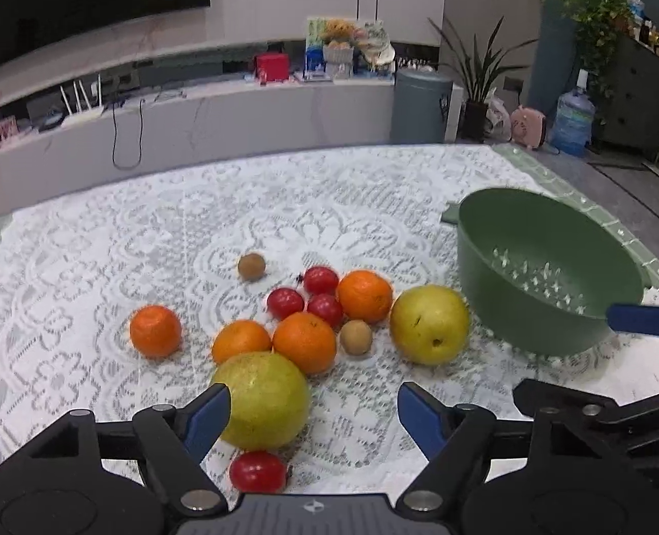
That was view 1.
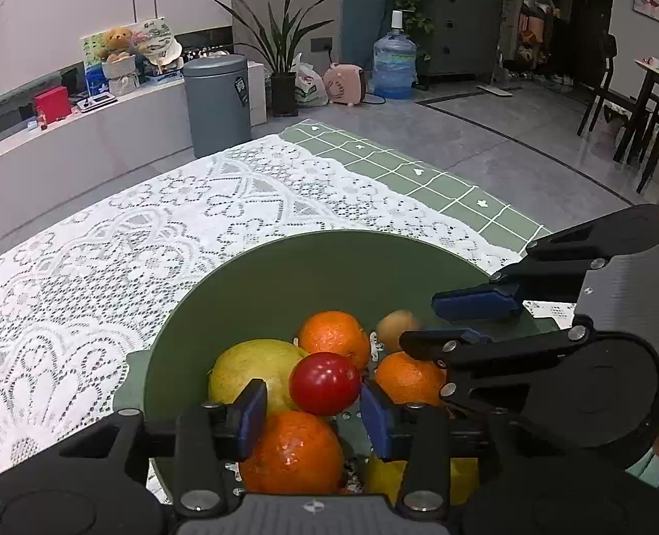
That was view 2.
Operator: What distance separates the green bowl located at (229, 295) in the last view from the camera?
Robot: Around 20.6 centimetres.
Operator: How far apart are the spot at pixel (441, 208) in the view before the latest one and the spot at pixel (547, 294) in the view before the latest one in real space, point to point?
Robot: Around 18.7 centimetres.
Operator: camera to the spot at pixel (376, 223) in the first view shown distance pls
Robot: Around 45.4 centimetres.
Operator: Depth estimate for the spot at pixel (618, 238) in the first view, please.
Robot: Around 47.8 centimetres.
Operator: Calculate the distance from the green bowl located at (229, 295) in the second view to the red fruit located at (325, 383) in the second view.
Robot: Around 8.8 centimetres.
